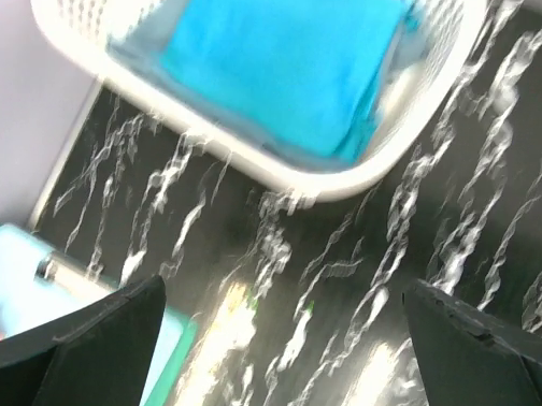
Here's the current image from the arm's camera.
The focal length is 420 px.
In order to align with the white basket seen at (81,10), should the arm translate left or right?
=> left
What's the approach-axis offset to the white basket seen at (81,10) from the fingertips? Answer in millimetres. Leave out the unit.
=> 328
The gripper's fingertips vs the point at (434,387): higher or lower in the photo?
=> higher
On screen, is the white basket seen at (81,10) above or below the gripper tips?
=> above
